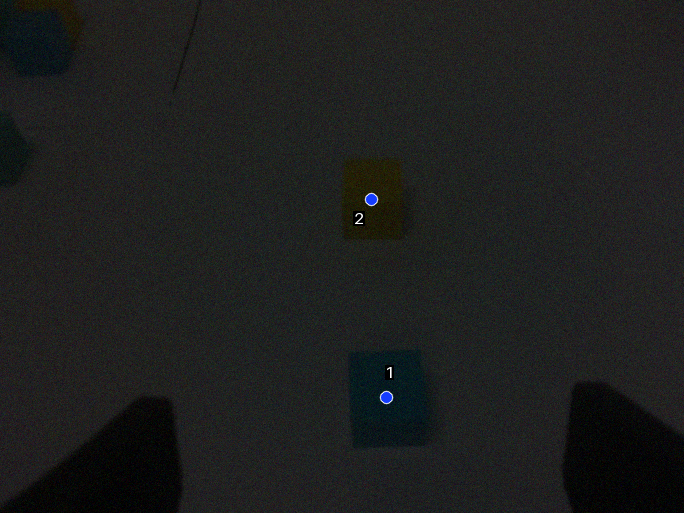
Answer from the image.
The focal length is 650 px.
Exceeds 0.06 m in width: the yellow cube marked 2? no
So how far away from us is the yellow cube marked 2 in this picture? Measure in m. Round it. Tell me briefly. The yellow cube marked 2 sits about 0.43 m away.
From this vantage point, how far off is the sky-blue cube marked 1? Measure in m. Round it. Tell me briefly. 0.34 m or so.
